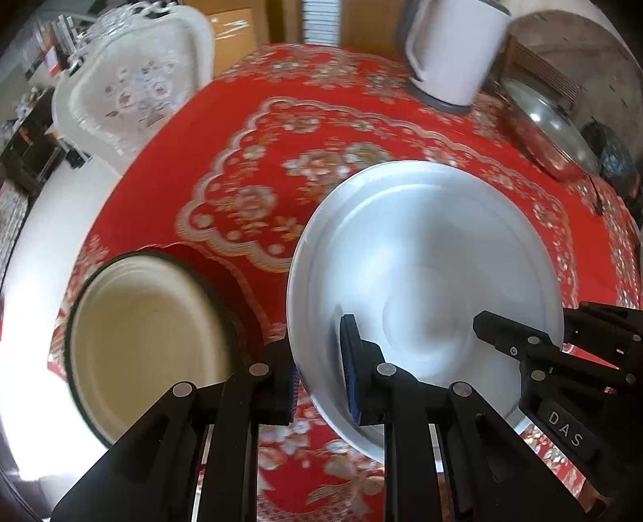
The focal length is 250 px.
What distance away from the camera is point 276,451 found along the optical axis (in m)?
0.174

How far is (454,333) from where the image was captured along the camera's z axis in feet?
0.453

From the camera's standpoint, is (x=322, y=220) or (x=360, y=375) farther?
(x=322, y=220)

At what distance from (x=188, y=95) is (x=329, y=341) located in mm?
780

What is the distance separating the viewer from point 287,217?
0.258 meters

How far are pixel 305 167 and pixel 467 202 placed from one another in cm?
20.2

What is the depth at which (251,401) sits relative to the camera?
63 mm

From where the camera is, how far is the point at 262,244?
0.807 feet

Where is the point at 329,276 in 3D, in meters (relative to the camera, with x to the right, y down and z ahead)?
(0.003, 0.007, 0.113)

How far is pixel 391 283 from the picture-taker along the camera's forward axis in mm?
145

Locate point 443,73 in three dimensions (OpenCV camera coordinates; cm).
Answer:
(19.7, -30.3, 28.5)

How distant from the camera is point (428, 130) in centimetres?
32.0

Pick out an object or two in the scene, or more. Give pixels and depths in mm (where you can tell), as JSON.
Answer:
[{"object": "cream dark-rimmed bowl", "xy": [147, 343]}, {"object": "red floral-clothed counter", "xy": [241, 159], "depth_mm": 289}, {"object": "large round white ceramic plate", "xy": [425, 257], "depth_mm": 148}]

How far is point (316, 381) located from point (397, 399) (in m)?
0.031

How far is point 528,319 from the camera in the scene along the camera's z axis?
0.108m

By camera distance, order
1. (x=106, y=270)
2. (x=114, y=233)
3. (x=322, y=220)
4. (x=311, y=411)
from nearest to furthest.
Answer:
(x=322, y=220) < (x=106, y=270) < (x=311, y=411) < (x=114, y=233)

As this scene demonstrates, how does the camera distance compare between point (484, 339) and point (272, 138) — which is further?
point (272, 138)
